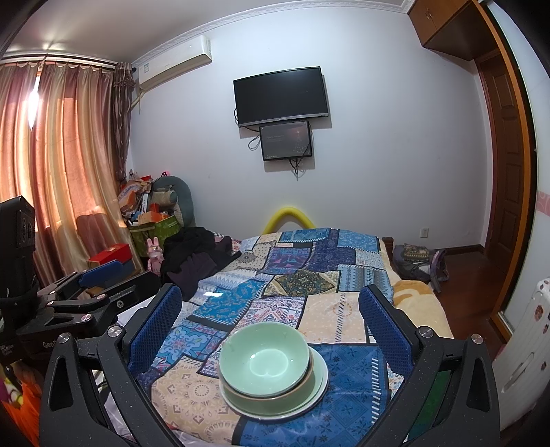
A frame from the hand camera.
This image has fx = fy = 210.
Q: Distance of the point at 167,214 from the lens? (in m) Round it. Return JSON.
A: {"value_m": 1.80}
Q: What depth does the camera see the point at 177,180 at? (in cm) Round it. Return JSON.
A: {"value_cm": 182}
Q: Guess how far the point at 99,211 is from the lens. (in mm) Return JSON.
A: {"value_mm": 1425}
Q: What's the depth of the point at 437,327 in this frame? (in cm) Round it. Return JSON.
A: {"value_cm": 32}
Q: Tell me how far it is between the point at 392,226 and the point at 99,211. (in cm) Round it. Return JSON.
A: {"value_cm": 256}
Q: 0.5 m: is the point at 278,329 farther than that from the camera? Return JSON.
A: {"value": false}
